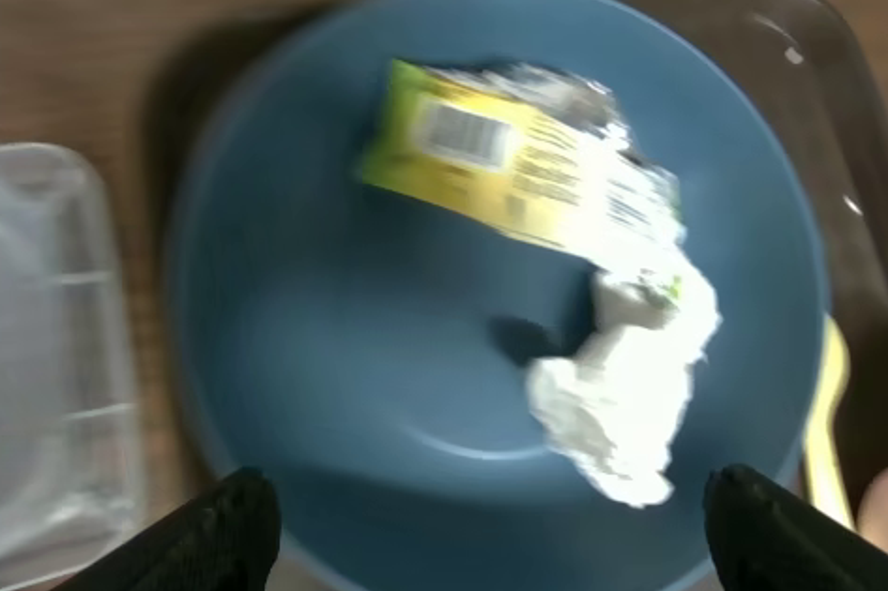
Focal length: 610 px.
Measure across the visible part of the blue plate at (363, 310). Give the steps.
Actual span ≈ 20.4 cm
Edges: (169, 297), (825, 297)
Span in the image = 825 - 169 = 656 px
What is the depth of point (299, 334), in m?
0.202
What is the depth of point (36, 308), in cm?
19.6
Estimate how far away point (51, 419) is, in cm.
19.1
